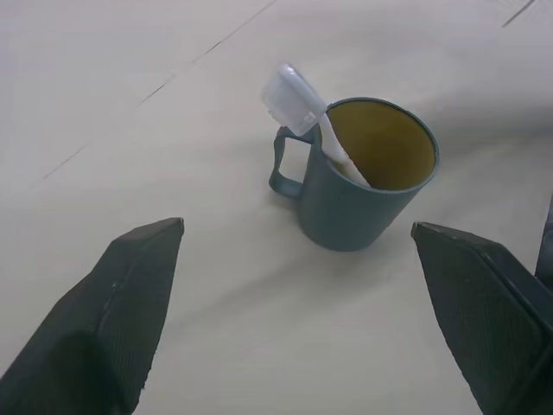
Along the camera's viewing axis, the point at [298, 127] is 19.3 cm out.
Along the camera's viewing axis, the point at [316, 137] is 20.1 cm out.
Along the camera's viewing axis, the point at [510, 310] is 6.3 cm out.
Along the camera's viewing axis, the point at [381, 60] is 39.6 cm out.
